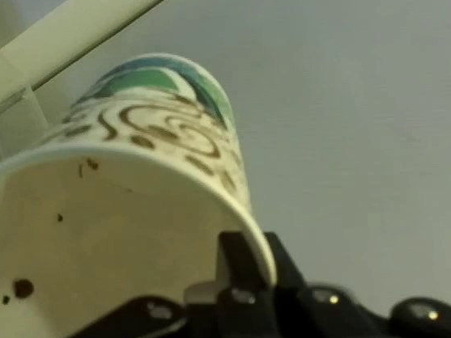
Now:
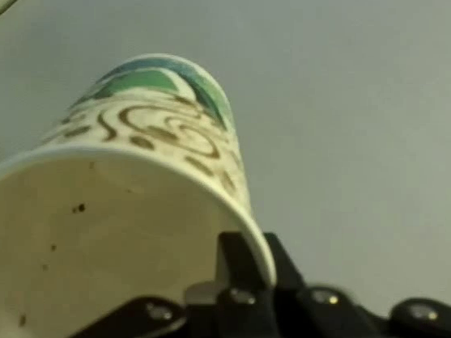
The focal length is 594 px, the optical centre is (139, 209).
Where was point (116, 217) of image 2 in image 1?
moved
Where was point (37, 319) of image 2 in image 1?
out of view
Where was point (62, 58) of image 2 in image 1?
hidden
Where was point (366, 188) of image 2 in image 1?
out of view
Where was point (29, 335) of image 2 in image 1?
out of view
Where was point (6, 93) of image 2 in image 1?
hidden
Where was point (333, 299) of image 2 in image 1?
on the gripper
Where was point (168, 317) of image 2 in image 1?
on the gripper
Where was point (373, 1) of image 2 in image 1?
out of view
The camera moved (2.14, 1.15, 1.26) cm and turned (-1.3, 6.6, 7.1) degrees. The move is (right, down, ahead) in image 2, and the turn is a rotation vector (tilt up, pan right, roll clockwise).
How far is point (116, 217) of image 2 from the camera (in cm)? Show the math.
In image 1: it moved, so can't triangulate
Depth ≈ 20.9 cm
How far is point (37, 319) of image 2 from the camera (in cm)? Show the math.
In image 1: out of view, so can't triangulate
Depth ≈ 19.1 cm
